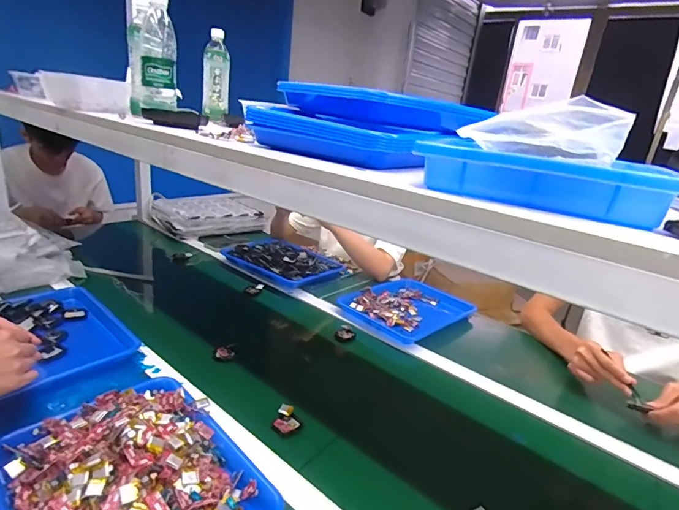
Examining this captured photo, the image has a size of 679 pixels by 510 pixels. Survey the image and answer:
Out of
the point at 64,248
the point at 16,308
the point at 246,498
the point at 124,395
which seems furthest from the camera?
the point at 64,248

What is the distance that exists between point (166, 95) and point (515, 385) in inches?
36.62

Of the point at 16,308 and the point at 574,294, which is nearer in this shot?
the point at 574,294

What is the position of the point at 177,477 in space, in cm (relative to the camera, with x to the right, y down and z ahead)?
(-19.6, 26.9, 49.4)

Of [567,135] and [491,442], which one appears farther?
[491,442]

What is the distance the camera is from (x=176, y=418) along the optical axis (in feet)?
1.90

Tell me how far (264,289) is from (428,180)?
29.67 inches

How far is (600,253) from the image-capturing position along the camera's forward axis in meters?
0.29

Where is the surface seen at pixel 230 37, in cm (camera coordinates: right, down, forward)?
(-26.6, -52.9, 99.6)

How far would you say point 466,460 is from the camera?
3.809ft

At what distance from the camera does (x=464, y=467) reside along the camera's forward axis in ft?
3.79

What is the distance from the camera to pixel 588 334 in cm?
99.9

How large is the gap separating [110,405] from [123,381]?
112mm

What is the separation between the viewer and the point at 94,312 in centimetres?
86.1

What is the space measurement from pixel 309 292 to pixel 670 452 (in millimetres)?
790

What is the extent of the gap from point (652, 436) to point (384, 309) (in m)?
0.57

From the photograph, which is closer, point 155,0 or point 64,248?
point 155,0

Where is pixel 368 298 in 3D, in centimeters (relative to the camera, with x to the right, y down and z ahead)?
(7.5, 11.2, 105.0)

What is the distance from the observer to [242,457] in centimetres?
54.9

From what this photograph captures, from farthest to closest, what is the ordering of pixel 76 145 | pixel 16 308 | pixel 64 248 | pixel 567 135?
pixel 76 145 > pixel 64 248 > pixel 16 308 > pixel 567 135

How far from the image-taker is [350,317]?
955 millimetres

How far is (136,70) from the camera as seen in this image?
29.98 inches

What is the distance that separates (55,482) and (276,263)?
0.72m
